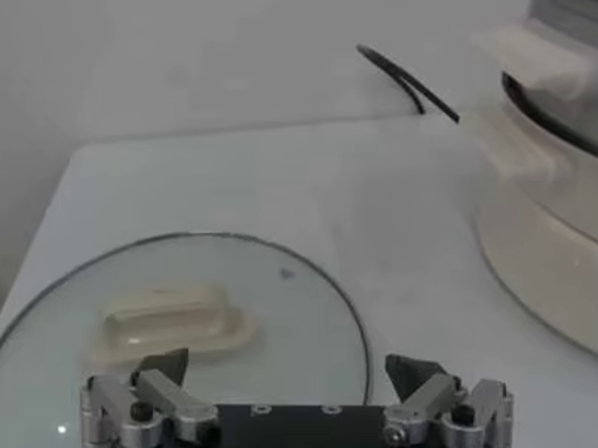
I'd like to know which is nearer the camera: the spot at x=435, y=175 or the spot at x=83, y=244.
The spot at x=83, y=244.

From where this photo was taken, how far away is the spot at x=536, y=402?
33.2 cm.

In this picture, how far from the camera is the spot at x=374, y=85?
62.8 cm.

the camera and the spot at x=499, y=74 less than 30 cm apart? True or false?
False.

